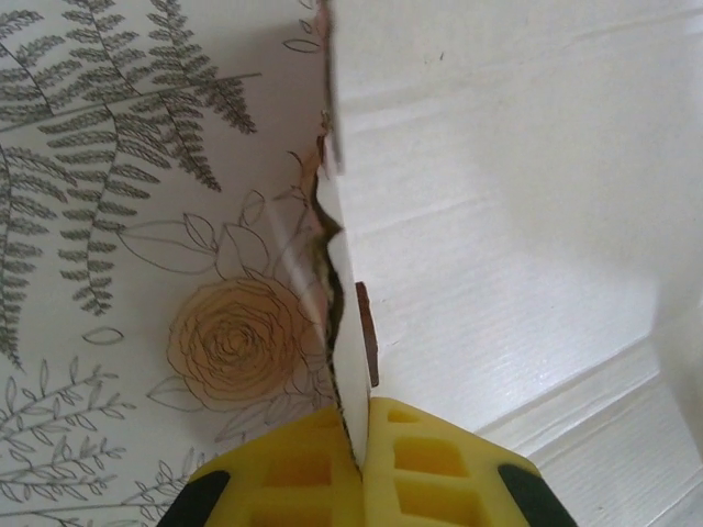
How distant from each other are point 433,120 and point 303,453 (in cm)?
11.2

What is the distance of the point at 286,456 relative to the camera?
0.236 feet

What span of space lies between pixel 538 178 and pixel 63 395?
0.560 ft

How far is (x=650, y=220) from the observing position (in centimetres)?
19.2

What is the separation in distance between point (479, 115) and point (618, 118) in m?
0.072

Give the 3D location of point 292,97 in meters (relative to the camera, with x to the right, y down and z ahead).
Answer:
(-0.018, -0.049, 0.125)

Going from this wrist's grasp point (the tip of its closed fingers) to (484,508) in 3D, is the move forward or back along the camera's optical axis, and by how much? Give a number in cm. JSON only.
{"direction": "back", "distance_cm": 3.8}

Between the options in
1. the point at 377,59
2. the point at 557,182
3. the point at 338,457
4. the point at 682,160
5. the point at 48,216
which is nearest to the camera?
the point at 338,457

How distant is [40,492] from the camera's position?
114mm

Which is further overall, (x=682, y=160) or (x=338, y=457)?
(x=682, y=160)

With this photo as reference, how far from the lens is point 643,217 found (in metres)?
0.189

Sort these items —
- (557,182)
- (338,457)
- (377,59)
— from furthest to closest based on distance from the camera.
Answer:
(557,182)
(377,59)
(338,457)

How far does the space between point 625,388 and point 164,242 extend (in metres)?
0.208

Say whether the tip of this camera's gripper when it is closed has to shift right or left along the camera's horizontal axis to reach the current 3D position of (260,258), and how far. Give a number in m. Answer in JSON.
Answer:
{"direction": "left", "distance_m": 0.030}

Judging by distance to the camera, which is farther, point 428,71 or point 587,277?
point 587,277

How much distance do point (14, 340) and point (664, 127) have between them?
0.250m

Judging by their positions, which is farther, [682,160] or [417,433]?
[682,160]

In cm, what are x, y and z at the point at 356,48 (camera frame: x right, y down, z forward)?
(0.0, -6.6, 13.0)

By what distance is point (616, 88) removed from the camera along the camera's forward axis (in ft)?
0.569

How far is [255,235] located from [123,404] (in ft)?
0.197

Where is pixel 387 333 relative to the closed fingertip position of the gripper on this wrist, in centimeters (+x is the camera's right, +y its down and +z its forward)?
(0.9, -1.1, 5.3)

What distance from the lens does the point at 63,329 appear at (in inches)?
4.37

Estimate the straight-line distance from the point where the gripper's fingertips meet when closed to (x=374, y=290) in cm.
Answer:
5.6

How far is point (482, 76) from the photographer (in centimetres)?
14.8

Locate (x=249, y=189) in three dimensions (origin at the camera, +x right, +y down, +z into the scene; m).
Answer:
(-0.031, -0.022, 0.124)

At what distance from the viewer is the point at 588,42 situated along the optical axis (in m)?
0.165

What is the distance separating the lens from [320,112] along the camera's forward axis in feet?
0.423
